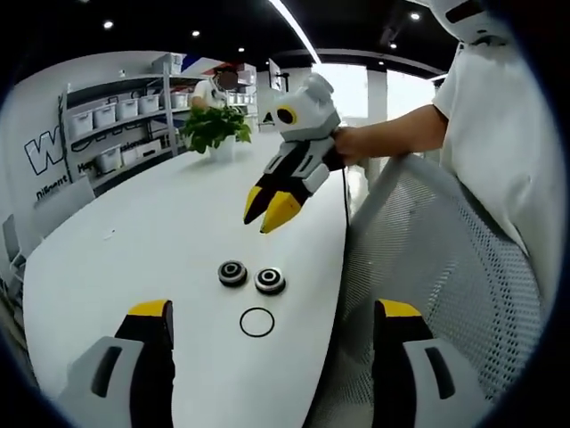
Depth estimate for the spot at pixel (396, 215), please. A rough figure will do. Reply in plain English.
Answer:
It's 0.24 meters away.
Need depth of the spot at pixel (318, 307) from the camera. A rough figure will do. Reply in plain English.
Answer:
I'd estimate 0.23 meters.
How far does the camera sit from the spot at pixel (342, 74)? A rough figure will do. Reply in plain English.
Answer:
The camera is 4.21 meters from the spot at pixel (342, 74).
